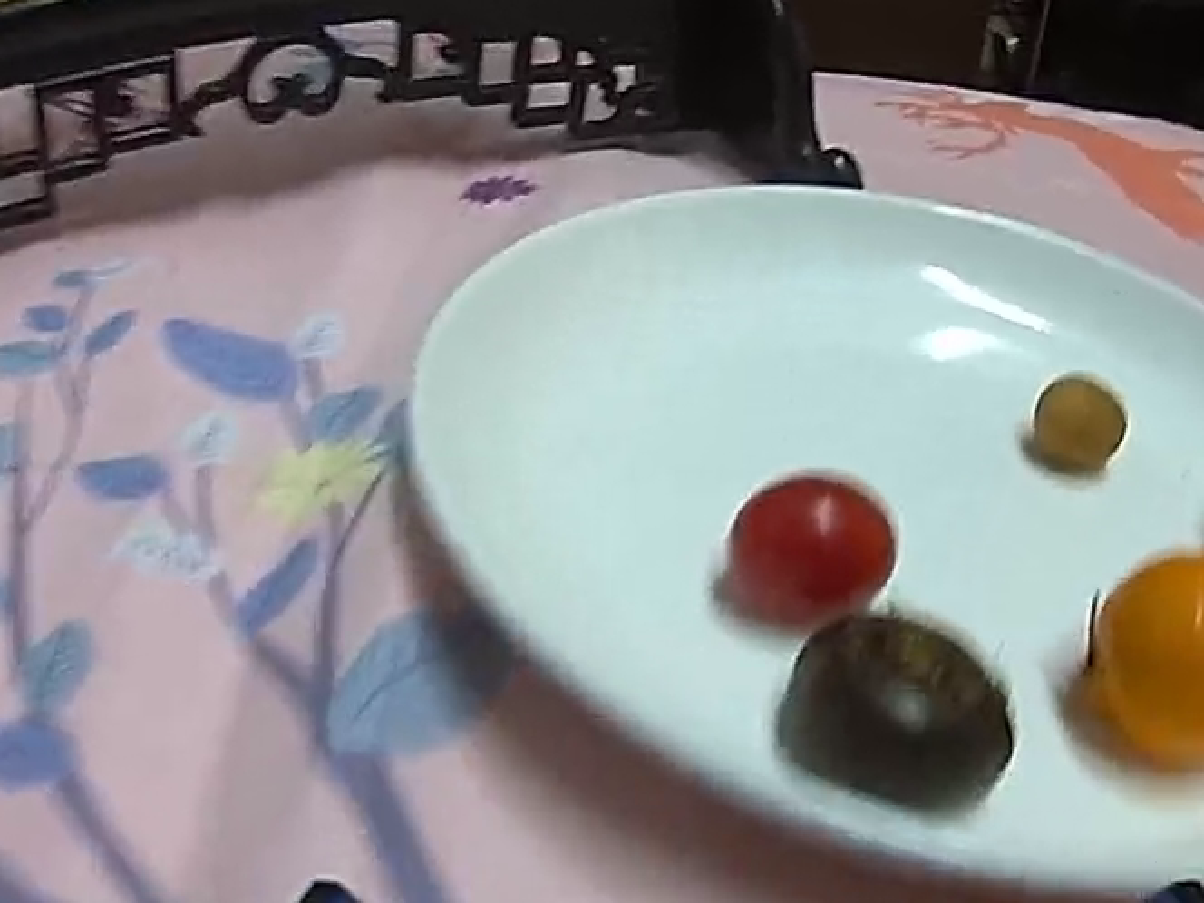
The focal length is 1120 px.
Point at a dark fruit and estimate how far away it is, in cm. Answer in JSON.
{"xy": [898, 704], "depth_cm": 18.6}
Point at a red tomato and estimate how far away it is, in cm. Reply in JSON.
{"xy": [811, 541], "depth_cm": 21.2}
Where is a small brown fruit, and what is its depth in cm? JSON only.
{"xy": [1079, 423], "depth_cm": 27.9}
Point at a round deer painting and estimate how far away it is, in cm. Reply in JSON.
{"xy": [281, 42], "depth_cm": 31.3}
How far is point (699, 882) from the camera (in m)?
0.186
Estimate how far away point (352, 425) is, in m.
0.266
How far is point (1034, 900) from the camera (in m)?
0.193
